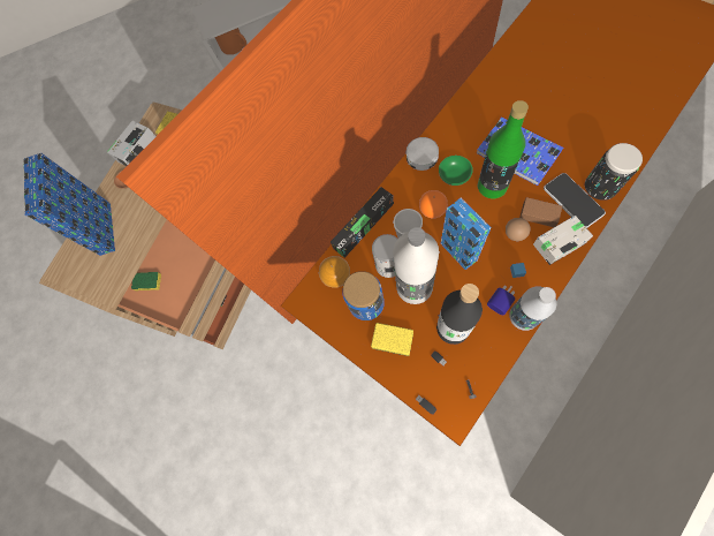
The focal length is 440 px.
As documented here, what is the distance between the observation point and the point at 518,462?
5.096 feet

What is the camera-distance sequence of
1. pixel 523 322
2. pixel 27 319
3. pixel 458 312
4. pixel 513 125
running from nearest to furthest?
pixel 458 312 < pixel 513 125 < pixel 523 322 < pixel 27 319

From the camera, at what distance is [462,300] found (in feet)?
2.459

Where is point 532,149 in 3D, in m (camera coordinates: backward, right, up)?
(-1.133, 0.456, 0.308)

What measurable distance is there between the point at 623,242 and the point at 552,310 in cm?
115.1

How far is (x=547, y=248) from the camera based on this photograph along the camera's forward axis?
100.8 centimetres

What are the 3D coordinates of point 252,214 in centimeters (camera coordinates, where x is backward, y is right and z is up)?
(-111.6, -26.5, 13.5)

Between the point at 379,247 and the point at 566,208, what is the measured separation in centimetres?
48.8

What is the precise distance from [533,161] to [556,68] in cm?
32.4

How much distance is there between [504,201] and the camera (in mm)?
1110

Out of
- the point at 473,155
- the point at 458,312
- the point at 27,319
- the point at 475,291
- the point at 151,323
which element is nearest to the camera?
the point at 475,291

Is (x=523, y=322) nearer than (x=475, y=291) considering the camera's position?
No

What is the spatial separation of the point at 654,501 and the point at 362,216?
809 millimetres

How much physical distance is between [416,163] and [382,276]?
31.4 cm

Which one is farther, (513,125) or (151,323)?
(151,323)

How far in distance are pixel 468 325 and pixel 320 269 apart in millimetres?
381

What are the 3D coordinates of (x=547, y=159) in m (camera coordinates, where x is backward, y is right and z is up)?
(-1.118, 0.489, 0.278)

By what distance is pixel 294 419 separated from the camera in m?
1.690

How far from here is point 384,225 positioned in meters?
1.125

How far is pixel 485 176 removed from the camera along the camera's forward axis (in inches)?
41.36

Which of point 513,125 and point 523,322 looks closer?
point 513,125

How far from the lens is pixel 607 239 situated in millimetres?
1785

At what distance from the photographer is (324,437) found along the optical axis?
1.655 meters
